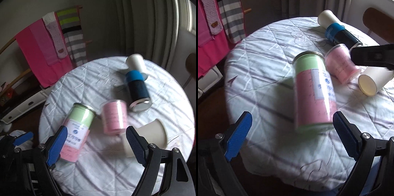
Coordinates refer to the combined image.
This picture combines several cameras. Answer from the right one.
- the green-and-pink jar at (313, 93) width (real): 5.9 centimeters
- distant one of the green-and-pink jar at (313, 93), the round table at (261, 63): the round table
